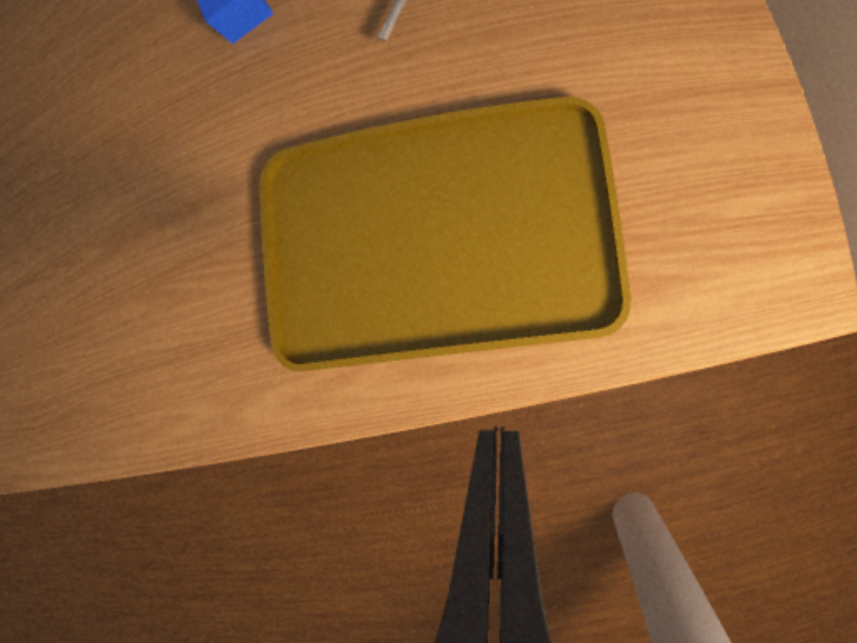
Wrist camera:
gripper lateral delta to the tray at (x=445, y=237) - 28 millimetres left.
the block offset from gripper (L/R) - 154 millimetres left.
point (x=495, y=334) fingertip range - 128 millimetres.
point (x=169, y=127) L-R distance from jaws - 209 millimetres left.
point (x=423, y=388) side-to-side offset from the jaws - 38 millimetres left.
